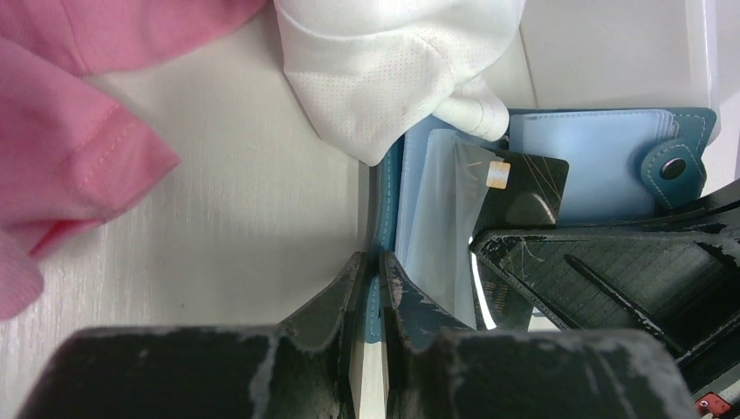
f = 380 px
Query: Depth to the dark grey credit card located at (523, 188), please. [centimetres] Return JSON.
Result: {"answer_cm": 15.6}
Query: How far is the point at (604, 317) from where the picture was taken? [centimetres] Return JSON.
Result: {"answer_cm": 14.9}
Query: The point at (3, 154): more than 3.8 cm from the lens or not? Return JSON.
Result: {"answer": true}
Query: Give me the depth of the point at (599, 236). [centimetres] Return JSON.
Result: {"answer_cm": 14.7}
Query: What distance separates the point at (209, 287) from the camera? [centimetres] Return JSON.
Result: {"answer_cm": 12.1}
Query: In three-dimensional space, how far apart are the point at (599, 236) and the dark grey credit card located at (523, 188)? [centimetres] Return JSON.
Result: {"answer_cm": 3.4}
